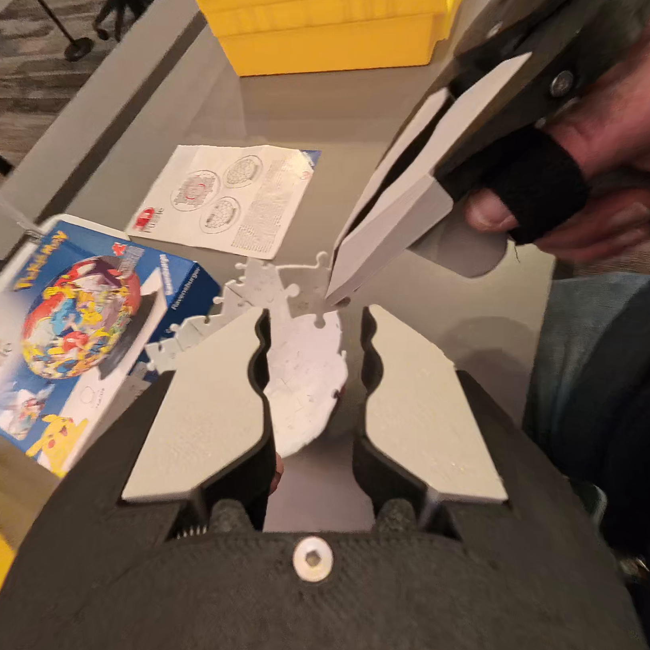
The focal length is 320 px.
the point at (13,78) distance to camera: 246.9 cm
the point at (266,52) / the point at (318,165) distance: 19.5 cm
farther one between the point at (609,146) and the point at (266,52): the point at (266,52)
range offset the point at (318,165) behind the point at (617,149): 25.6 cm
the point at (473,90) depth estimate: 11.7 cm
